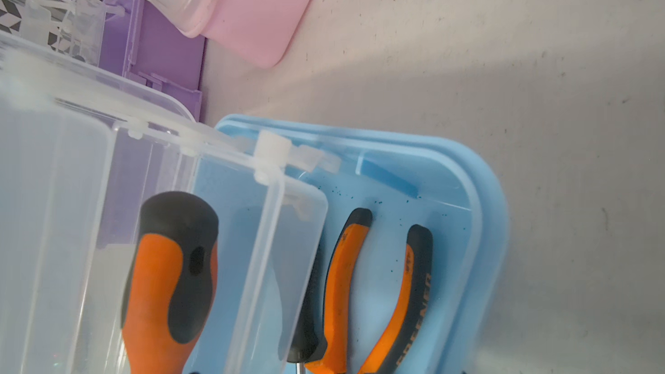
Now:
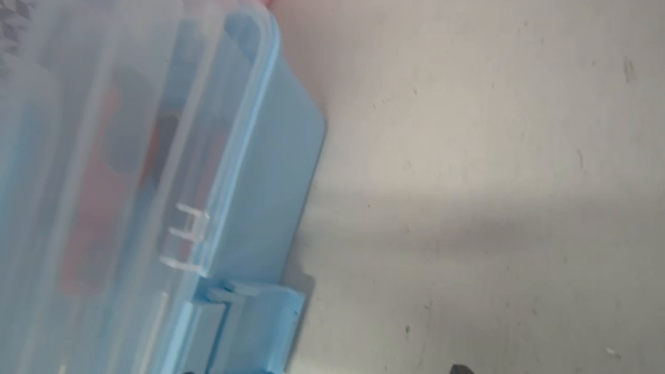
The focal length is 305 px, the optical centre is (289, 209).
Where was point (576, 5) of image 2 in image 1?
[617, 12]
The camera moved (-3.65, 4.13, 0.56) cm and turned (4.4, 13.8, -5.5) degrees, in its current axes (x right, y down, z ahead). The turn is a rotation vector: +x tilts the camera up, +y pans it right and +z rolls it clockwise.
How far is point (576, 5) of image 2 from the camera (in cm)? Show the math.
Same point in image 1: (617, 12)
Lens distortion: small, but non-square pixels can throw off triangulation
Depth ≈ 14.7 cm
